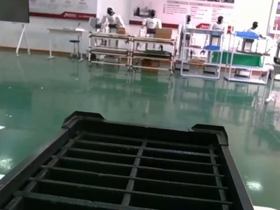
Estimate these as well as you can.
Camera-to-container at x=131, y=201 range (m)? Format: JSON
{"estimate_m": 0.39}
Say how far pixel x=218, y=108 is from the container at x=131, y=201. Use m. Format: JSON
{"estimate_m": 3.82}
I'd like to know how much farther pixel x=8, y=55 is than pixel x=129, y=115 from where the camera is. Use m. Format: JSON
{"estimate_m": 3.39}
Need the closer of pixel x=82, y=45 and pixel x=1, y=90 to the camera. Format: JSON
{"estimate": "pixel x=1, y=90"}
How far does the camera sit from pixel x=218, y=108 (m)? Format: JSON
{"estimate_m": 4.02}
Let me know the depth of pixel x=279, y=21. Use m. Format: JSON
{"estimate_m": 6.55}
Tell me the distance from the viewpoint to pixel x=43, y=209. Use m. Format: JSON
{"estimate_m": 0.37}
